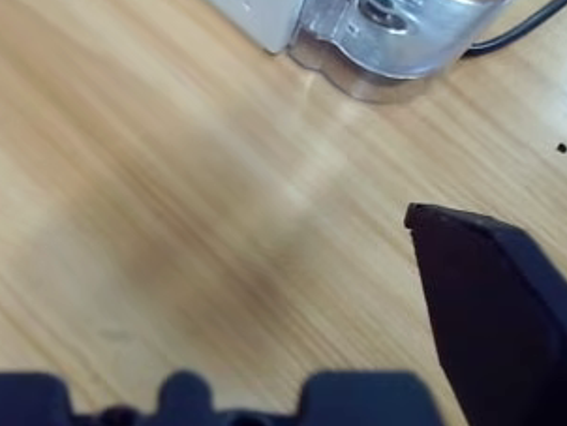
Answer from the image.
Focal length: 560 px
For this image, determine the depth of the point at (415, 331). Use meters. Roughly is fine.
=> approx. 0.26 meters
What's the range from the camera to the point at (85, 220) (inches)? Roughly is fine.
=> approx. 10 inches
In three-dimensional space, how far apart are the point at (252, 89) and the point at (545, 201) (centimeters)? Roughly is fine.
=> approx. 15 centimeters
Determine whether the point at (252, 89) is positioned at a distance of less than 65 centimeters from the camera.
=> yes
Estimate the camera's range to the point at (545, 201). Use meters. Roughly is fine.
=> approx. 0.29 meters
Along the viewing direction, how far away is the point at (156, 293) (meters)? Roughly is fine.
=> approx. 0.24 meters
